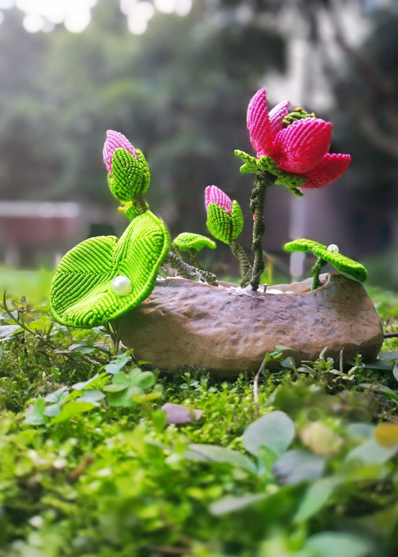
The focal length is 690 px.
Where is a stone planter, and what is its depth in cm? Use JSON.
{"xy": [250, 325], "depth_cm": 38.5}
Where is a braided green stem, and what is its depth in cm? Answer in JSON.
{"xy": [259, 224], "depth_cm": 39.3}
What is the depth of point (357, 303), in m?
0.419
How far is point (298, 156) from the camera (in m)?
0.364
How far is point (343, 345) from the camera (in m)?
0.393
